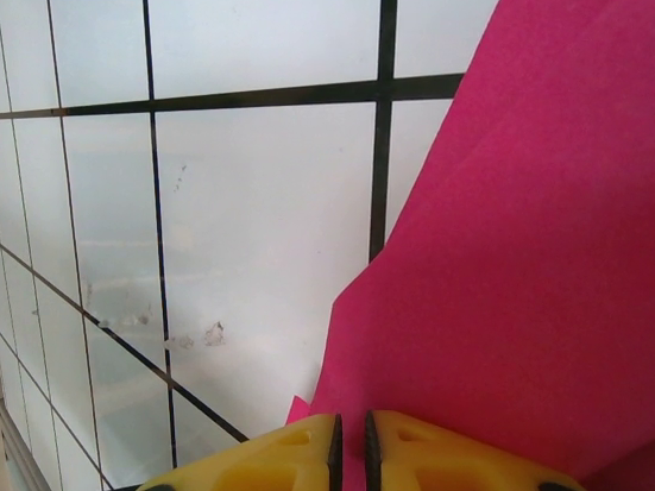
> Please report the distance between the lens and the spot at (489, 41). Reply in plain English.
Roughly 2.6 inches from the viewpoint.
> Please report the distance between the lens and the paper @ (559, 246). Reply in plain English.
Roughly 2.4 inches from the viewpoint.
> Please report the distance between the lens and the spot at (240, 189). Reply in plain English.
Roughly 5.0 inches from the viewpoint.
> Please report the distance between the lens and the spot at (491, 325). Reply in plain English.
Roughly 2.7 inches from the viewpoint.
> Please report the distance between the lens and the spot at (587, 268). Reply in plain English.
Roughly 2.3 inches from the viewpoint.
